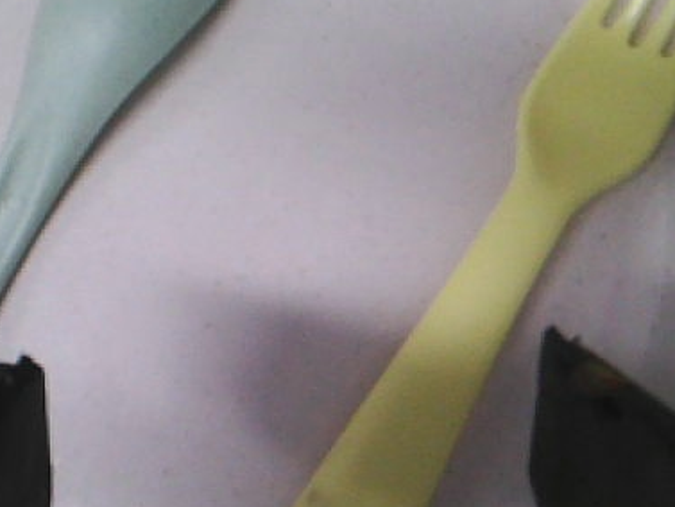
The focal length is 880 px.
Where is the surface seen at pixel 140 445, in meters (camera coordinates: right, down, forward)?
(-0.040, 0.039, 0.180)

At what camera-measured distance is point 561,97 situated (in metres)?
0.170

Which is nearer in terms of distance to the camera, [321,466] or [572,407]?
[572,407]

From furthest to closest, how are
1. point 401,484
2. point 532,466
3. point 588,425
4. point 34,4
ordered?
point 34,4, point 401,484, point 532,466, point 588,425

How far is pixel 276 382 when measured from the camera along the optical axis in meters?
0.179

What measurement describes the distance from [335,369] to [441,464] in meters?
0.027

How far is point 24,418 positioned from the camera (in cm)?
10.6

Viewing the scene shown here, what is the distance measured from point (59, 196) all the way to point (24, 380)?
8.6cm

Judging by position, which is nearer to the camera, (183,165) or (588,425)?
(588,425)

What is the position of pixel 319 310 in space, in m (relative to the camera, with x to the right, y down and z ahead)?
(-0.004, 0.011, 0.180)

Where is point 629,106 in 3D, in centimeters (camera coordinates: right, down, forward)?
(5.4, -2.8, 16.9)

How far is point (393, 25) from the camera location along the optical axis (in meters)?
0.183

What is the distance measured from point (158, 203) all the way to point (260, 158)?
24mm

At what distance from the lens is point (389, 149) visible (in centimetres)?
18.1

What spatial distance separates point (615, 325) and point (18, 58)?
5.36 inches

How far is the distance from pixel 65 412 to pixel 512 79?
114 millimetres

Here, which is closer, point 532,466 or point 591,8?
point 532,466

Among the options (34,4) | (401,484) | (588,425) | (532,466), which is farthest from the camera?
(34,4)

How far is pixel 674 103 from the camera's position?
0.168 meters

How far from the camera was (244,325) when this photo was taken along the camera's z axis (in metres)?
0.181

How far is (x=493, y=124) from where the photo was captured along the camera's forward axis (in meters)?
0.180

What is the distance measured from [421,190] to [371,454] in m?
0.052

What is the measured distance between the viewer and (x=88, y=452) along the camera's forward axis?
7.13 inches
